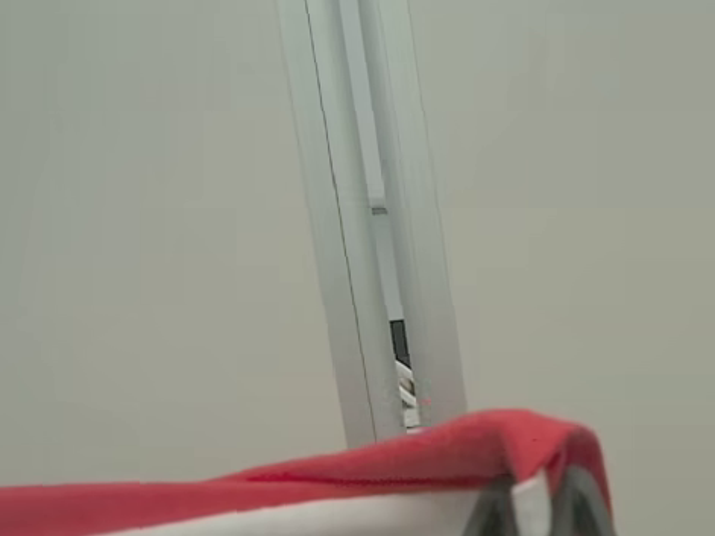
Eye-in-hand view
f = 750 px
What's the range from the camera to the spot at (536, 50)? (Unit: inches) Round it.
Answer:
approximately 18 inches
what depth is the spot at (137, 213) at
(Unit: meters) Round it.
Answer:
approximately 0.52 meters
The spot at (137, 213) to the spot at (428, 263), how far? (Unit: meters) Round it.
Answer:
approximately 0.19 meters
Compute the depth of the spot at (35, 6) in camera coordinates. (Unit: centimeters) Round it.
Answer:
approximately 55 centimeters
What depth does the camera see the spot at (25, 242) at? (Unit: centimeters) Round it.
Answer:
approximately 54 centimeters
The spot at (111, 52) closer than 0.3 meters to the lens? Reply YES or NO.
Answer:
NO
